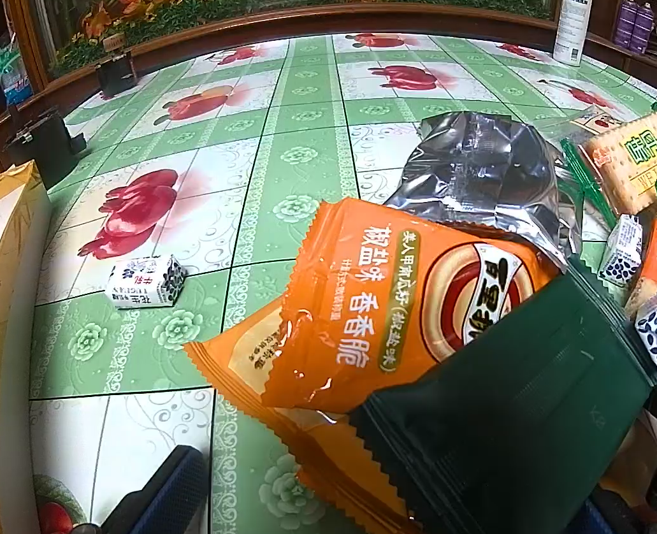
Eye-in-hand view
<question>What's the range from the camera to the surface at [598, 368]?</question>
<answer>approx. 8.3 centimetres</answer>
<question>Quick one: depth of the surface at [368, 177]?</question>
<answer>approx. 21.4 centimetres</answer>
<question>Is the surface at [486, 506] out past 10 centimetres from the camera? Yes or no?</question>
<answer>no</answer>
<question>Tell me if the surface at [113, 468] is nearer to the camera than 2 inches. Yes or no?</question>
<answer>no</answer>
